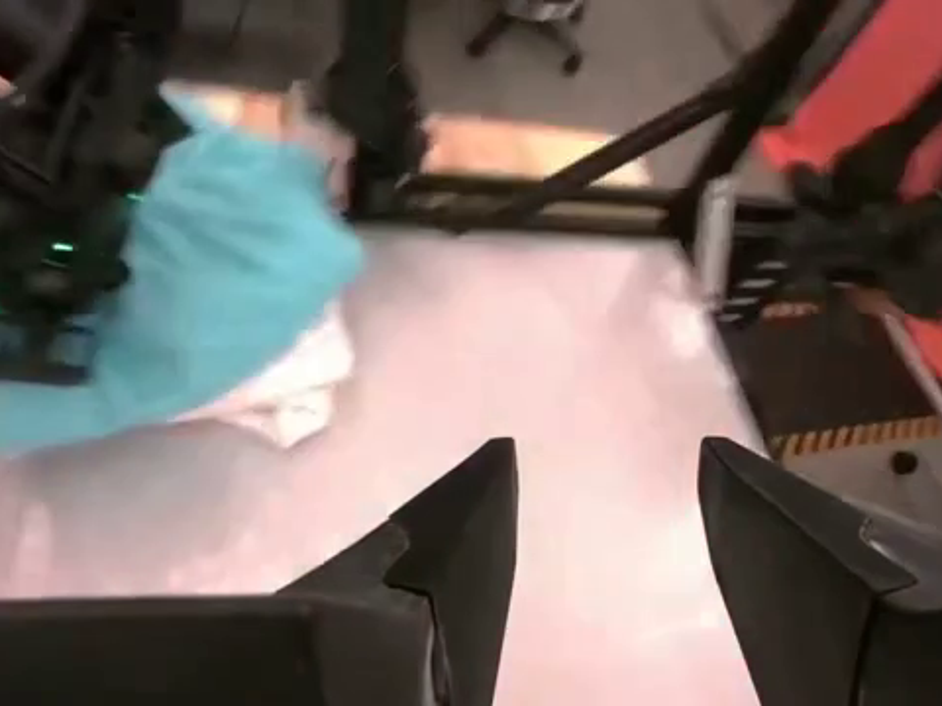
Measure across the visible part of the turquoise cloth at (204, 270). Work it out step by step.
Actual size ≈ 28.8 cm
Opposite edges: (80, 440), (296, 146)
Size in pixels = √((296 − 80)² + (440 − 146)²) = 365 px
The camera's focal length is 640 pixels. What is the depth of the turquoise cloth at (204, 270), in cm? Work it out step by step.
Distance from the camera = focal length × actual size ÷ size in pixels = 640 × 28.8 ÷ 365 = 50.5 cm
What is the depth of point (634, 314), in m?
0.720
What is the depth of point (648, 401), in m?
0.658
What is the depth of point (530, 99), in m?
2.396
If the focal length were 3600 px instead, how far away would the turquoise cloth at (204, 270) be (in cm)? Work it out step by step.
Distance from the camera = focal length × actual size ÷ size in pixels = 3600 × 28.8 ÷ 365 = 284.1 cm
